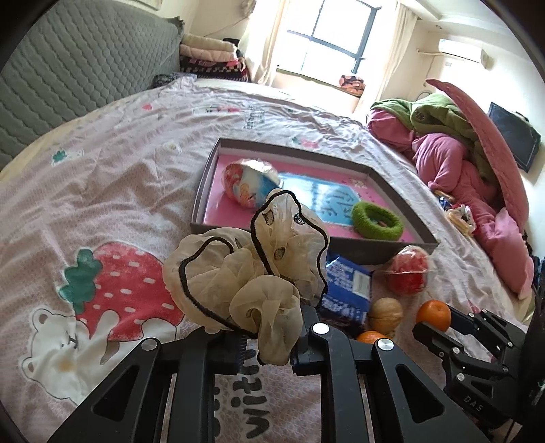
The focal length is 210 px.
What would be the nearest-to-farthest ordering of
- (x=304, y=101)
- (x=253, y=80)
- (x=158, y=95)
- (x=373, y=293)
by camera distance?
(x=373, y=293)
(x=158, y=95)
(x=304, y=101)
(x=253, y=80)

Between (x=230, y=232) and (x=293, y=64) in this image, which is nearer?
(x=230, y=232)

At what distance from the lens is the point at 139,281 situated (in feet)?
0.440

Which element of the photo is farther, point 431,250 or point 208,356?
point 431,250

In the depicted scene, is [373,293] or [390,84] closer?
[373,293]

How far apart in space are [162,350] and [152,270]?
0.094 m

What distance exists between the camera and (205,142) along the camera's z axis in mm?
351

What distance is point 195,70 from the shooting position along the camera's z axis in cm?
132.6

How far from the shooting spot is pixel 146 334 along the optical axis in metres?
0.113

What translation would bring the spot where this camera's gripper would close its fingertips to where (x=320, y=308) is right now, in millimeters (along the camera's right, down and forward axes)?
(37, 19, 12)

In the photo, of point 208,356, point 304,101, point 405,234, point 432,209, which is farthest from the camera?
point 304,101

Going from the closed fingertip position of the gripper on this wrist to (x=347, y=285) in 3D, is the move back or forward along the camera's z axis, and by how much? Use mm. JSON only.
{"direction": "forward", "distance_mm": 27}

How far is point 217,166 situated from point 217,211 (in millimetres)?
111

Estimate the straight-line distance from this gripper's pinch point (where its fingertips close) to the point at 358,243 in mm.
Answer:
103

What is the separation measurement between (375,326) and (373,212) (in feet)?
0.558

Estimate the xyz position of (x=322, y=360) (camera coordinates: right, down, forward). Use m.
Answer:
(0.019, 0.045, 0.064)

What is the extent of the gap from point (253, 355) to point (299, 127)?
23.57 inches

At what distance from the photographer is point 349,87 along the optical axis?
2.281m

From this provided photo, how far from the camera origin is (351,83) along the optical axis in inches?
88.44

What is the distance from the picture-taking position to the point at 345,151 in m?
0.518

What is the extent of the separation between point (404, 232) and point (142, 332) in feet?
1.111

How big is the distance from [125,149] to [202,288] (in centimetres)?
32.5

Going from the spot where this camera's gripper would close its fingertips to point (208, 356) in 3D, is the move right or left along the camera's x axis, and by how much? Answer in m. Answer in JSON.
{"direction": "left", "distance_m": 0.022}

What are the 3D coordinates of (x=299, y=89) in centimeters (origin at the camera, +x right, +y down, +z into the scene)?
(40.6, -195.4, 235.4)

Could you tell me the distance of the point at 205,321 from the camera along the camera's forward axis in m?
0.075

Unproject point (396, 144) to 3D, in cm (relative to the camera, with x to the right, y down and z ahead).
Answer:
(61.1, -42.6, 80.6)

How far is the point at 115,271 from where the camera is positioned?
5.22 inches
